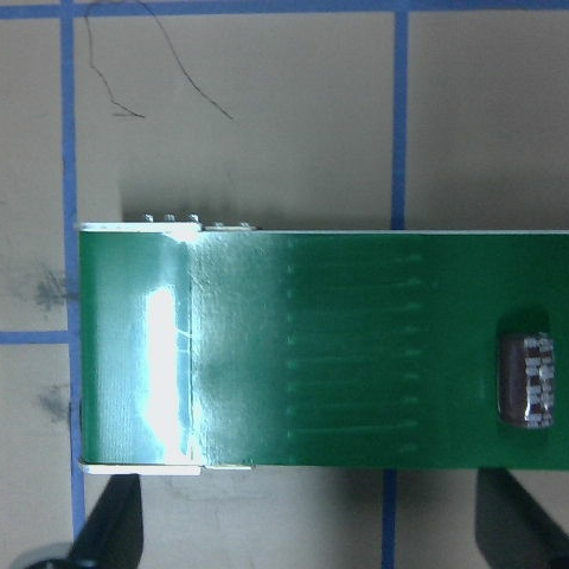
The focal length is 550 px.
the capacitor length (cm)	5.7
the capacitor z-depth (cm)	33.0
